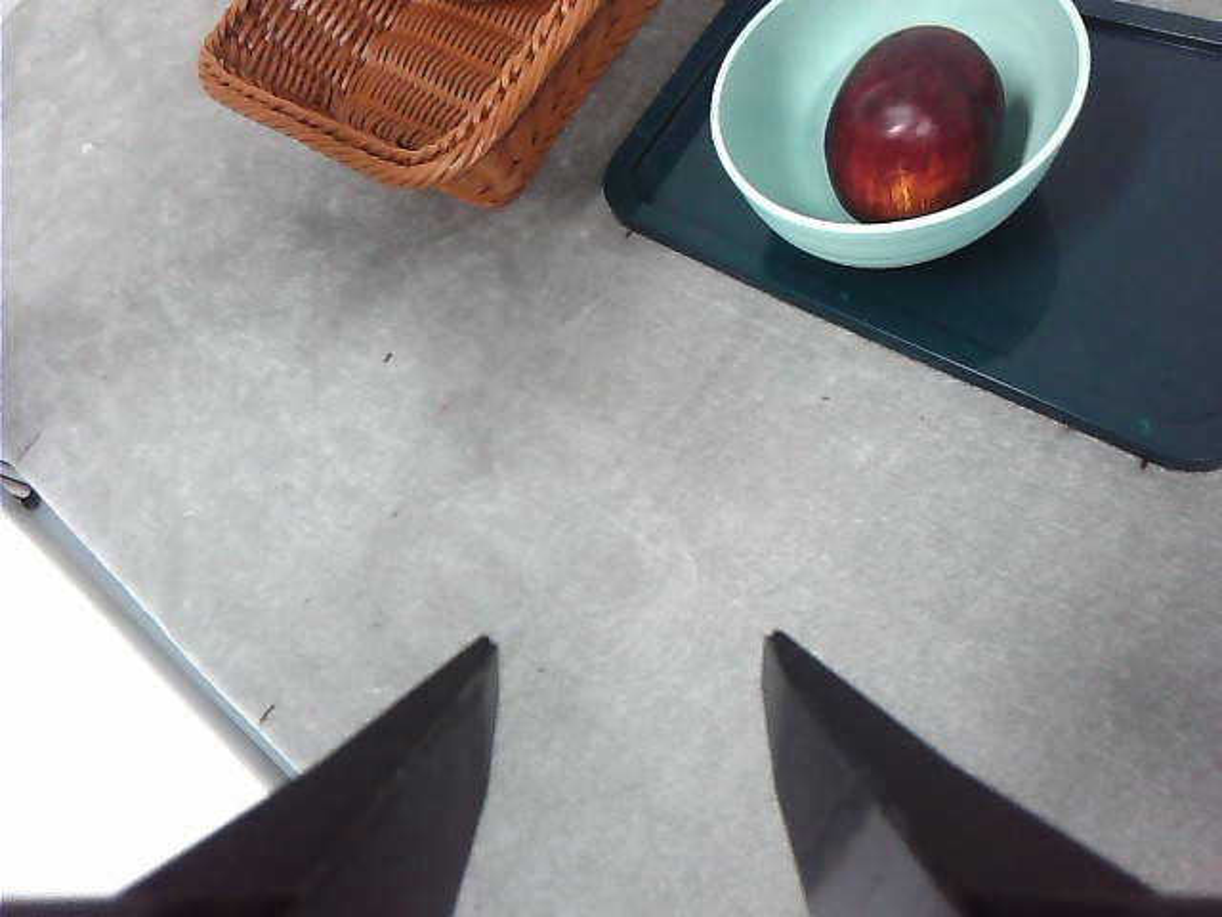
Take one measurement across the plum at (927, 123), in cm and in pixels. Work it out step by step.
True size ≈ 5.5 cm
Opposite edges: (829, 123), (999, 123)
Size in the image = 999 − 829 = 170 px
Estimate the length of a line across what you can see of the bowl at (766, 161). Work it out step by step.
True size ≈ 11.1 cm
Opposite edges: (711, 134), (1068, 134)
Size in the image = 1068 − 711 = 357 px
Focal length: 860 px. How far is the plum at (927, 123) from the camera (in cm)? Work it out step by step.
Distance from the camera = focal length × true size ÷ size in the image = 860 × 5.5 ÷ 170 = 27.8 cm
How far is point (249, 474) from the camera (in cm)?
39.0
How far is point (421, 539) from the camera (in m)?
0.348
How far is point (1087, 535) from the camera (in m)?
0.272
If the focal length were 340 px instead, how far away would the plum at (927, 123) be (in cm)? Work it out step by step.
Distance from the camera = focal length × true size ÷ size in the image = 340 × 5.5 ÷ 170 = 11.0 cm
